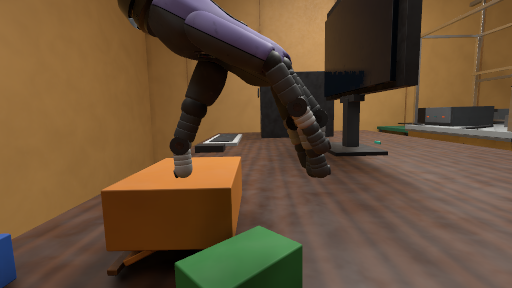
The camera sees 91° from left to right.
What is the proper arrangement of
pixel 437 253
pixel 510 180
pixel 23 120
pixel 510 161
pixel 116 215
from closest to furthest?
pixel 116 215 → pixel 437 253 → pixel 510 180 → pixel 510 161 → pixel 23 120

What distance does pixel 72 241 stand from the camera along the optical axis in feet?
1.221

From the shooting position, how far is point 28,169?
2069 millimetres

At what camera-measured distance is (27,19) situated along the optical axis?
208.9cm

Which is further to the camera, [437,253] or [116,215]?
[437,253]

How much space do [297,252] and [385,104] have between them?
493.4cm

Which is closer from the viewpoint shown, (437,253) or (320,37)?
(437,253)

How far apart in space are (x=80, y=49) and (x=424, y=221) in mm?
3381

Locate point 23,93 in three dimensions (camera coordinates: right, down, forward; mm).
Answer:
(-1891, -411, 2038)

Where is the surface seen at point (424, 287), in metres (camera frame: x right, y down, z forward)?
(0.175, 0.149, 0.260)

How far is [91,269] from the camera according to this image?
30.3cm

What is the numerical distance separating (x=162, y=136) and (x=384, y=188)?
4.456m

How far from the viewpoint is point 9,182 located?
1.907 metres

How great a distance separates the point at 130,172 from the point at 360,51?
3.659 m

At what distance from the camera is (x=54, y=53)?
2365mm

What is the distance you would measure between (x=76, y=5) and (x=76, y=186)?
192.3 cm

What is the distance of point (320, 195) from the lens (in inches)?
21.91

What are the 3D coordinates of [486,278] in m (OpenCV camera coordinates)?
(0.250, 0.146, 0.272)

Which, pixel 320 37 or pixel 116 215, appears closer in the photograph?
pixel 116 215

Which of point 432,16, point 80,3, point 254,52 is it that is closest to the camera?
point 254,52

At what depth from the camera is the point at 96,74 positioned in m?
2.989

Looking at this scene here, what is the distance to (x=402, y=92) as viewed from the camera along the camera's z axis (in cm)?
449.6

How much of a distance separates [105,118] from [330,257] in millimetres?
3492
